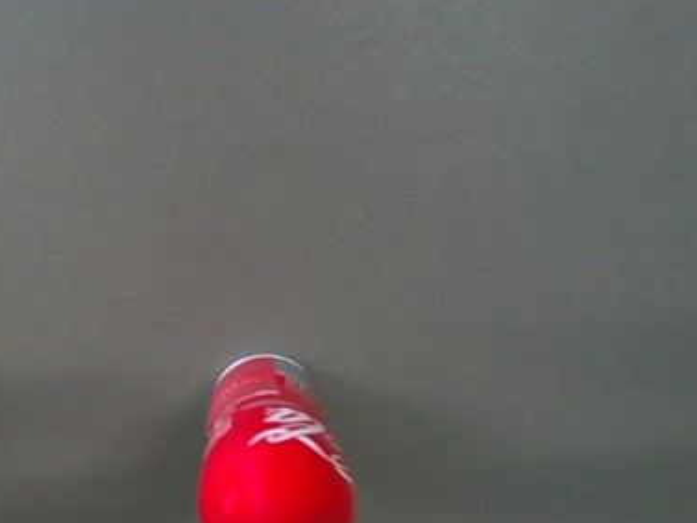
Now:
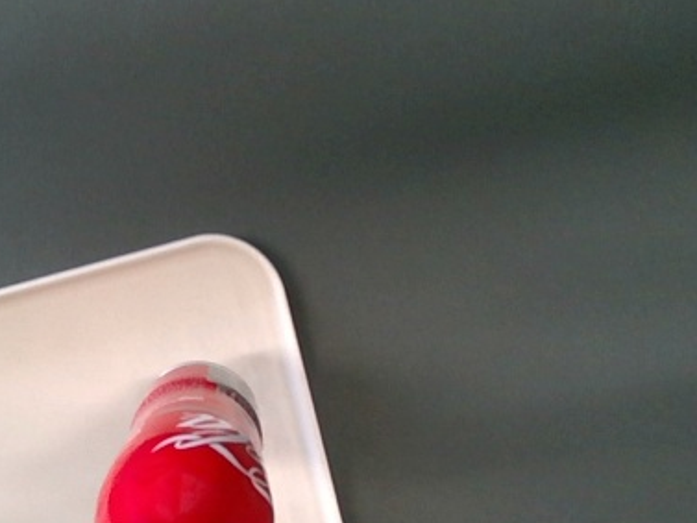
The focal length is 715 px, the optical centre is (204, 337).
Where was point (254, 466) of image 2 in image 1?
moved
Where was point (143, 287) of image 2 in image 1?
out of view
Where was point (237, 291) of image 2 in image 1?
out of view
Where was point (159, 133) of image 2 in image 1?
out of view
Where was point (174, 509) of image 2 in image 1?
moved
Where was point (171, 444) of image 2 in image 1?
moved
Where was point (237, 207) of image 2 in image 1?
out of view
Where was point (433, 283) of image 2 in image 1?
out of view
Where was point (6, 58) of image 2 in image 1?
out of view
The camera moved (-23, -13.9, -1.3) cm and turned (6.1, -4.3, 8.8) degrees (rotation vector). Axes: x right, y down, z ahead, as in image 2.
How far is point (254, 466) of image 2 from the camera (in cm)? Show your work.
In image 1: it moved, so can't triangulate
Depth ~ 18.7 cm
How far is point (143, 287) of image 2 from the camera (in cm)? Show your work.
In image 1: out of view, so can't triangulate
Depth ~ 33.4 cm
